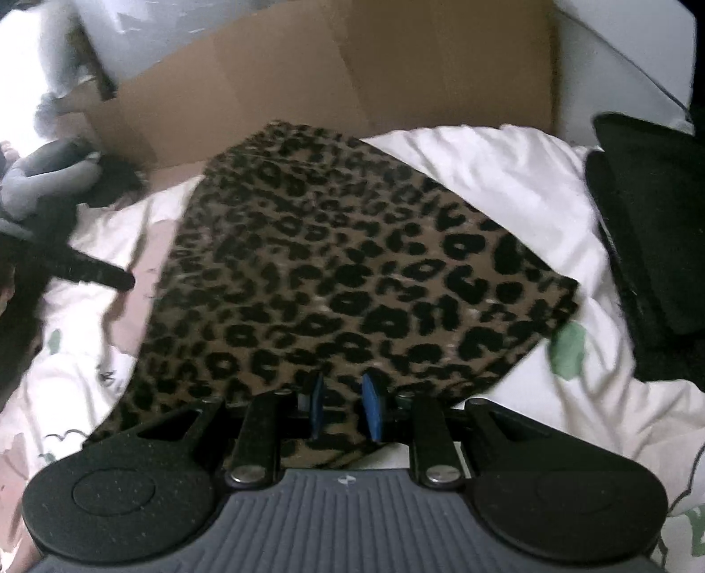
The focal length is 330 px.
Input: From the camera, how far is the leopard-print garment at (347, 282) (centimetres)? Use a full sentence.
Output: Looking through the camera, the leopard-print garment at (347, 282) is about 24.1 cm away.
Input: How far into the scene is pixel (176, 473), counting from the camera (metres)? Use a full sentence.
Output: From the lens, pixel (176, 473) is about 0.049 m away.
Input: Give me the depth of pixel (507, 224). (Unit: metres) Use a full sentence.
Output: The camera is separated from pixel (507, 224) by 0.244 m.
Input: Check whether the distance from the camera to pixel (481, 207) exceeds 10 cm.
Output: yes
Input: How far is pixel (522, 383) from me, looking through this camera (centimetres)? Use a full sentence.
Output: Pixel (522, 383) is at a depth of 15.5 cm.
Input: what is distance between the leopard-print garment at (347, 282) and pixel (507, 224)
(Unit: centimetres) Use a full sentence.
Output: Taking depth into account, the leopard-print garment at (347, 282) and pixel (507, 224) are 13.7 cm apart.
